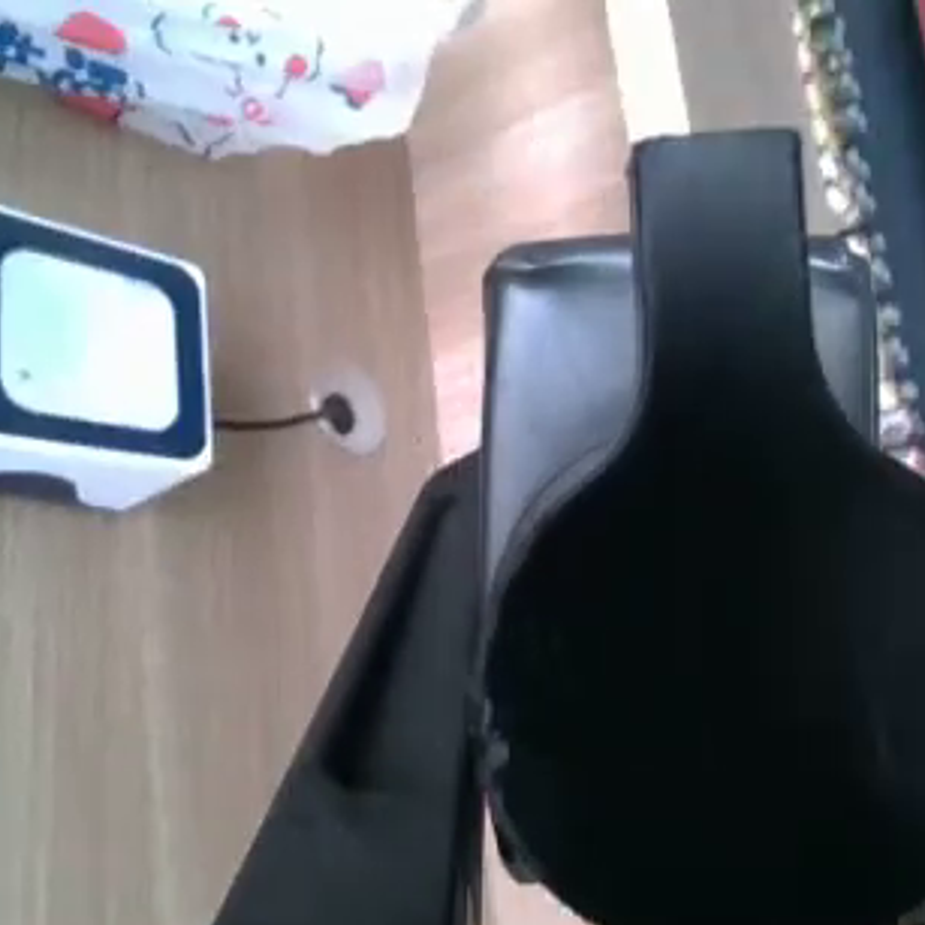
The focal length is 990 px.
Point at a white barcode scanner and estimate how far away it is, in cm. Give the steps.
Pixel: (46, 344)
Opposite edges: (13, 475), (51, 222)
Size in pixels = √((51 - 13)² + (475 - 222)²) = 256 px
Real size ≈ 9.6 cm
Depth = focal length × real size / size in pixels = 990 × 9.6 / 256 = 37.1 cm
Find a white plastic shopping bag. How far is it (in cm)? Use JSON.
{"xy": [197, 61], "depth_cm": 42.1}
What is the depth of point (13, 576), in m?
0.39
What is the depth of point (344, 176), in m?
0.62
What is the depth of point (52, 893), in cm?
37.4
